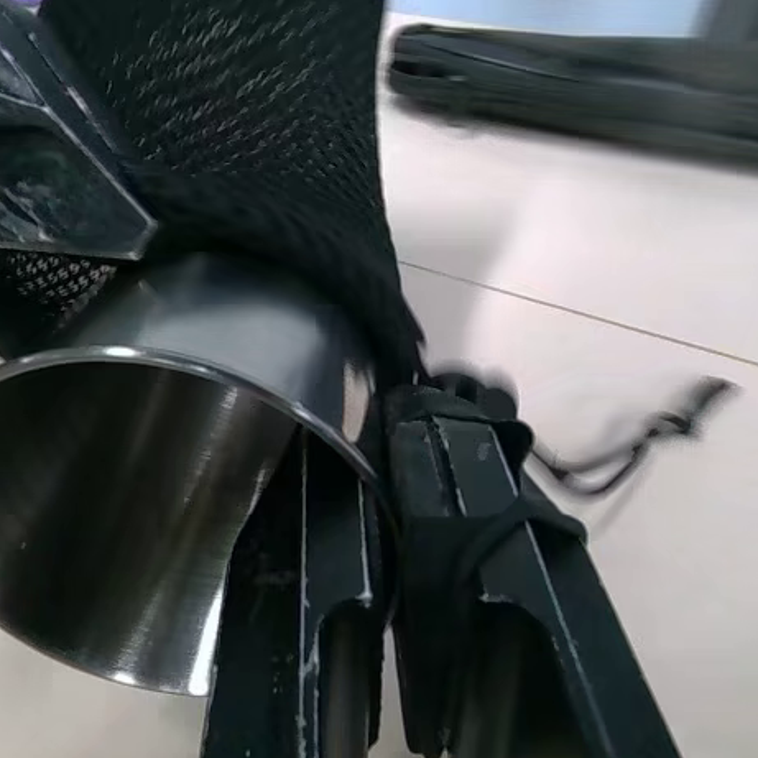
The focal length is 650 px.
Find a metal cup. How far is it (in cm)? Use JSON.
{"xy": [50, 507], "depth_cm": 9.2}
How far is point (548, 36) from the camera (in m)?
0.325
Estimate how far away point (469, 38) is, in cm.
33.5
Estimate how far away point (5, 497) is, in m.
0.082
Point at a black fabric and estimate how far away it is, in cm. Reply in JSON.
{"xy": [240, 91], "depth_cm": 11.3}
